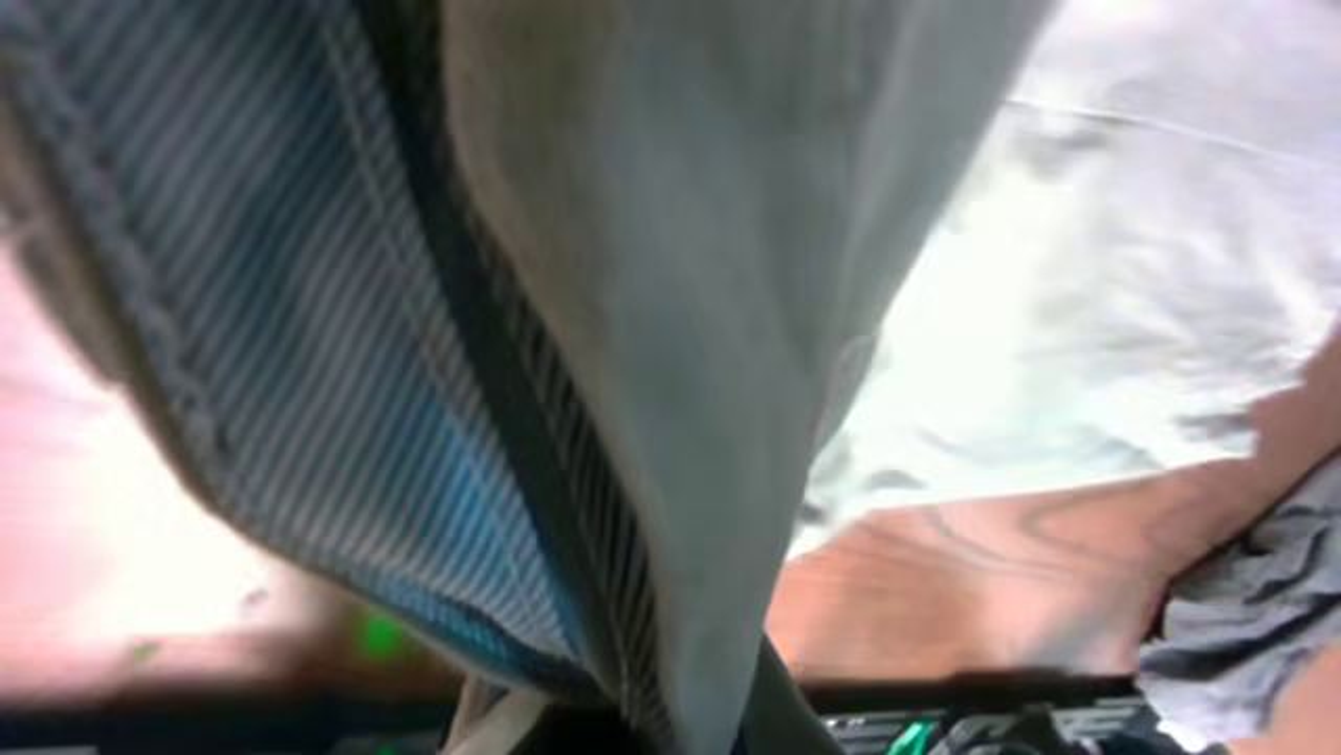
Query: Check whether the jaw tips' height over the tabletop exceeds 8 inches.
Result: no
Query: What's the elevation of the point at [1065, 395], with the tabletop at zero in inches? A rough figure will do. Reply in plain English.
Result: The point at [1065, 395] is 0 inches above the tabletop.
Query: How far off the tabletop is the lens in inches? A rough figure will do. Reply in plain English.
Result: The camera is 8 inches above the tabletop.
